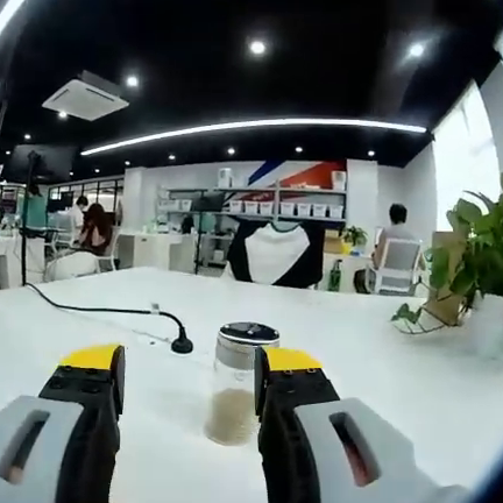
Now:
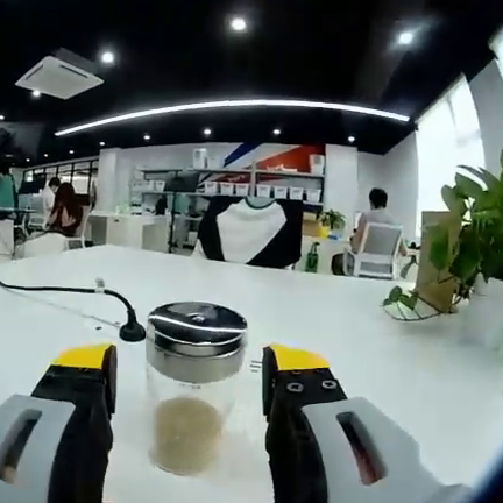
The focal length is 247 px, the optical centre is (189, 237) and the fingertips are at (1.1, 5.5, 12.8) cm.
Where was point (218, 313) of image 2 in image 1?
[261, 329]
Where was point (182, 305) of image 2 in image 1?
[238, 324]
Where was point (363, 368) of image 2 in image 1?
[371, 377]
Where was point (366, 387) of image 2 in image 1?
[370, 393]
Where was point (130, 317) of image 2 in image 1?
[181, 333]
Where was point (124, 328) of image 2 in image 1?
[175, 342]
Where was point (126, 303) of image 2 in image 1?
[178, 322]
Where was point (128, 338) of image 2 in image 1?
[179, 350]
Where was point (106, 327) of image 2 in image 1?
[159, 342]
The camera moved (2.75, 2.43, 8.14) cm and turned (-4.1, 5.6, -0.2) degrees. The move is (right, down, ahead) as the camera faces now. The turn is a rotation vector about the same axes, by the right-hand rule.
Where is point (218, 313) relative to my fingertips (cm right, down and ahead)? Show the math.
In image 1: (261, 329)
Lens distortion: too large to triangulate
Depth by eye ≈ 13.5 cm
Right of the camera ≈ 1.6 cm
Down from the camera ≈ 4.4 cm
Offset = (right, down, depth) - fingertips = (1.6, 4.4, 13.5) - (1.1, 5.5, 12.8) = (0.5, -1.1, 0.7) cm
Between the fingers? maybe
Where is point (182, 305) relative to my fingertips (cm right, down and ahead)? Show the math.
In image 1: (238, 324)
Lens distortion: too large to triangulate
Depth by eye ≈ 14.2 cm
Right of the camera ≈ -0.5 cm
Down from the camera ≈ 4.1 cm
Offset = (right, down, depth) - fingertips = (-0.5, 4.1, 14.2) - (1.1, 5.5, 12.8) = (-1.6, -1.4, 1.4) cm
Between the fingers? maybe
